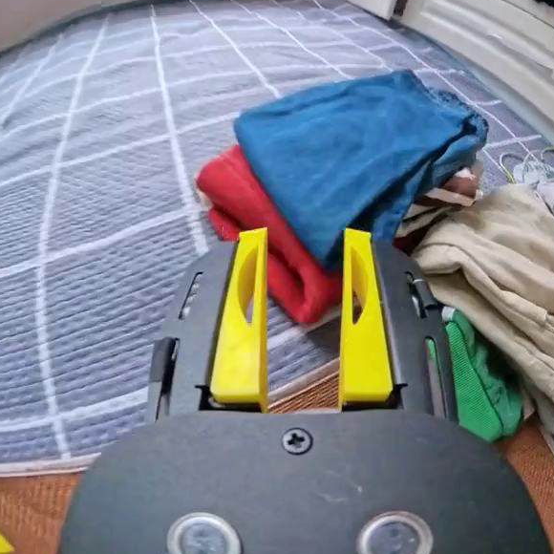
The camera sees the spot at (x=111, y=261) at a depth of 27.0 cm.
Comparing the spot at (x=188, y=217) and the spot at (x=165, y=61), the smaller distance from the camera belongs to the spot at (x=188, y=217).
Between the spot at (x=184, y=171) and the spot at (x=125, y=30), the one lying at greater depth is the spot at (x=125, y=30).
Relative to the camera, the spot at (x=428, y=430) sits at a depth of 4.7 cm.
